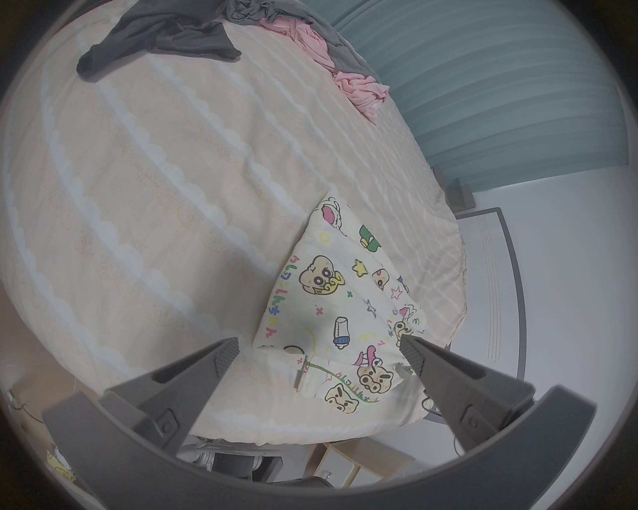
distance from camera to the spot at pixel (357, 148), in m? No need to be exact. 0.34 meters.
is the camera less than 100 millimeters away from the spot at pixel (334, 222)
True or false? False.
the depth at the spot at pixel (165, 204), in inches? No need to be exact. 5 inches.
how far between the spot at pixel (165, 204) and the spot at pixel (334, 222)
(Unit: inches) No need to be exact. 7 inches.
